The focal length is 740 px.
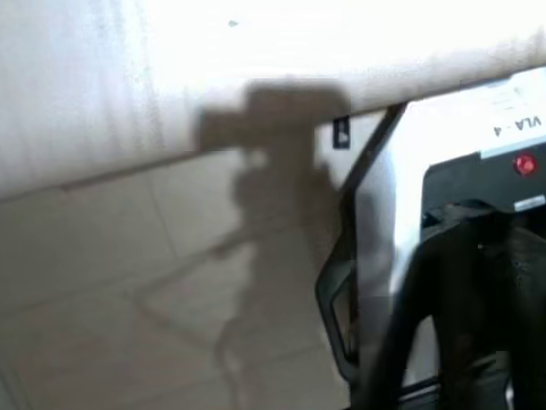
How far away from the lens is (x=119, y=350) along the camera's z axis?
4.026ft

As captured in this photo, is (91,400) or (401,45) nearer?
(401,45)

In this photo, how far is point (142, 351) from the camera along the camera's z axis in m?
1.229

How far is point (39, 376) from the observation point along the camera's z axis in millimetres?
1239

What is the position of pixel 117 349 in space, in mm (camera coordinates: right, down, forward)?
(-241, 233, 1227)

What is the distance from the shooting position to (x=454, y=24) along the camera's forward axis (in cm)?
38.3

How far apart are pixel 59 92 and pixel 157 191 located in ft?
2.507

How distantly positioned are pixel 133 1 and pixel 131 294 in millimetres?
860

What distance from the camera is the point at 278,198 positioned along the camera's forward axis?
1.161 metres

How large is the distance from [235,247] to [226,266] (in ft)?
0.115

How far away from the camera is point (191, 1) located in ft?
1.278

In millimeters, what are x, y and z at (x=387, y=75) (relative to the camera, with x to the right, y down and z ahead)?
(61, -67, 389)

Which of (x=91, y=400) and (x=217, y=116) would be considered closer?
(x=217, y=116)

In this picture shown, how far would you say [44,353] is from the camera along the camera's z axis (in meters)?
1.230

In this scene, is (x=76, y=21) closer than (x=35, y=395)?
Yes

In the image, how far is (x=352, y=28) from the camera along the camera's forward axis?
386 mm

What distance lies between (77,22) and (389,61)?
0.504 feet

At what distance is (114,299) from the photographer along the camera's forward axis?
1.206m

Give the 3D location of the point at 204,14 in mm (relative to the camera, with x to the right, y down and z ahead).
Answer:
(-31, -94, 390)

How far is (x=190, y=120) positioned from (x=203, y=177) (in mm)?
756

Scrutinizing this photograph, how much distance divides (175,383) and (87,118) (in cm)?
91.0
